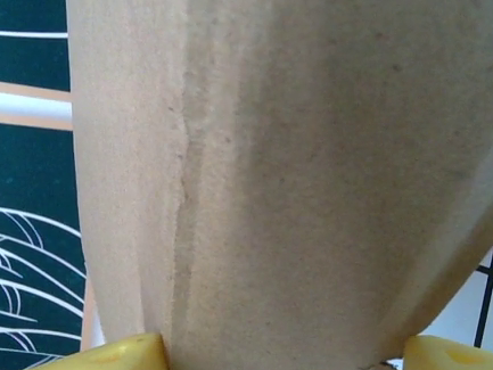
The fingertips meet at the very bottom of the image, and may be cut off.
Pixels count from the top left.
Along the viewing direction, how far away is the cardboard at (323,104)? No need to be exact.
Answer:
0.06m.
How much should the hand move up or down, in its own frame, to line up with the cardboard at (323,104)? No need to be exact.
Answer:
Up by 0.06m.
